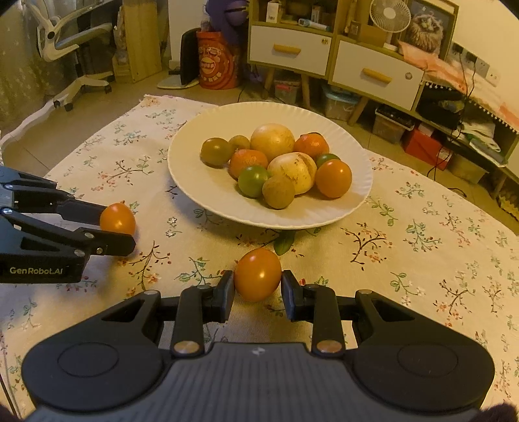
Hit the floral cloth located at column 418, row 245 from its left side, as seen in the image: would it move toward the picture's middle? No
If a fog effect that thickens with distance were added to this image, which of the green leaf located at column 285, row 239 or the round orange tomato located at column 258, row 271 would look more washed out? The green leaf
Would turning the camera left swing it away from or toward the floral cloth located at column 418, row 245? Away from
Would the green leaf need a longer hook than the round orange tomato located at column 258, row 271 to pull it in to the camera? Yes
